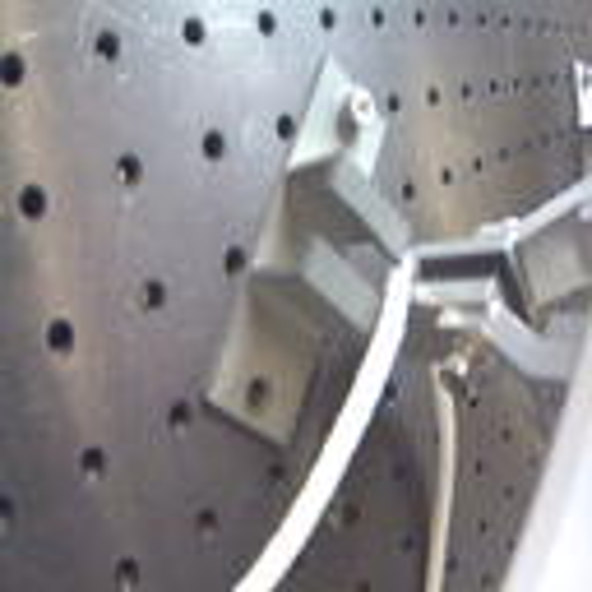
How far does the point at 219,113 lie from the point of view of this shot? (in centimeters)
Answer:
12.6cm
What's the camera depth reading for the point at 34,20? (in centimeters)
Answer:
9.6cm
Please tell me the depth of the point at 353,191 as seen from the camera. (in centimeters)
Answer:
11.8cm
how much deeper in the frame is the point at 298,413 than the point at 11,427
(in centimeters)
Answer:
4.8cm
